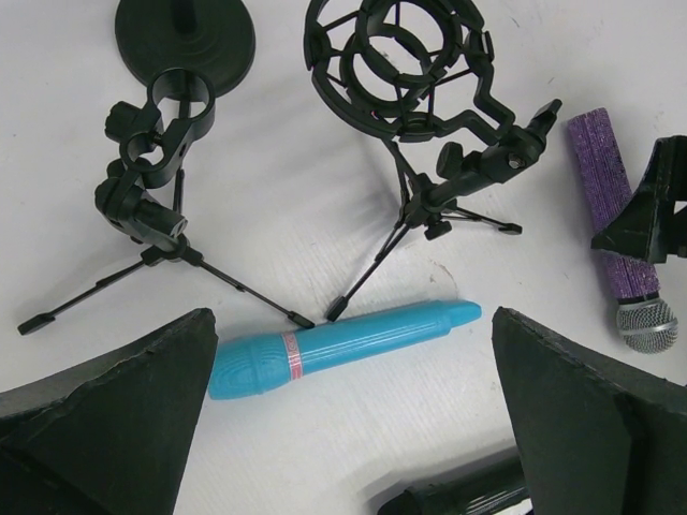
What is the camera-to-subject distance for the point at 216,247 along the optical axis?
0.388 m

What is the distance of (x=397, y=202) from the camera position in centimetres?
42.3

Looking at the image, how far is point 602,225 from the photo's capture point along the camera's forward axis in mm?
432

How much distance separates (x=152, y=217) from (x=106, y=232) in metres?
0.210

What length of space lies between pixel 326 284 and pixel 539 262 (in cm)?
21.1

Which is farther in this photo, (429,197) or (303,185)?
(303,185)

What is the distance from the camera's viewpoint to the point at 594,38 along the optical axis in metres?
0.484

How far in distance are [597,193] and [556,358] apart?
391 mm

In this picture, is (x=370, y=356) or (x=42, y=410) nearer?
(x=42, y=410)

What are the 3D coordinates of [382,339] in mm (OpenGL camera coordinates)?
(31, -65, -368)

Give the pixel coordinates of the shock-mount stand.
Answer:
(399, 64)

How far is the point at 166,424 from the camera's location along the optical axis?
0.365ft

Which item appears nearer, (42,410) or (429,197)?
(42,410)

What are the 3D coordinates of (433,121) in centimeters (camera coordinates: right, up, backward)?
(4.3, 6.5, -22.3)

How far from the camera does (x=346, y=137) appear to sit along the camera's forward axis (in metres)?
0.419

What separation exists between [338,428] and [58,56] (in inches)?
14.92

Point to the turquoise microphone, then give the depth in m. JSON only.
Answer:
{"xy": [340, 343], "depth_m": 0.365}

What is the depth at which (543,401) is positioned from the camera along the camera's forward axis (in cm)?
10.8

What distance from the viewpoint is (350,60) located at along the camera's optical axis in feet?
0.782
